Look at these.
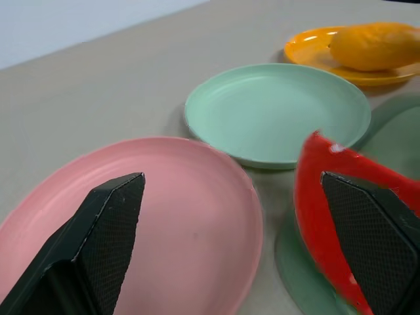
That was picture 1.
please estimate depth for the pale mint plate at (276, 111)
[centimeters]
29.9 cm.
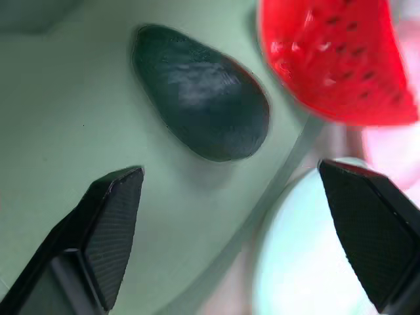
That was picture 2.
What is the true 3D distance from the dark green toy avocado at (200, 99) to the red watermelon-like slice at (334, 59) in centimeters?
11.2 cm.
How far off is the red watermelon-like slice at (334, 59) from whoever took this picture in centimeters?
18.2 cm.
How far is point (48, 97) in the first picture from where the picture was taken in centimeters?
40.2 cm.
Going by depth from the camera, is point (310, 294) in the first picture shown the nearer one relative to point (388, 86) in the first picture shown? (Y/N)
Y.
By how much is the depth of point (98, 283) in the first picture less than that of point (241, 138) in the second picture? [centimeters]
8.1 cm.
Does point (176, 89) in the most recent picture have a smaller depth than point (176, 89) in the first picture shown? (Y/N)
Y.
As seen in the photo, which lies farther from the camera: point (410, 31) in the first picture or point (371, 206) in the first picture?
Point (410, 31) in the first picture.
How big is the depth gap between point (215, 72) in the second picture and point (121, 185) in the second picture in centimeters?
6.0 cm.
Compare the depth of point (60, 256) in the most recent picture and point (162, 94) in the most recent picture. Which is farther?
Point (162, 94) in the most recent picture.
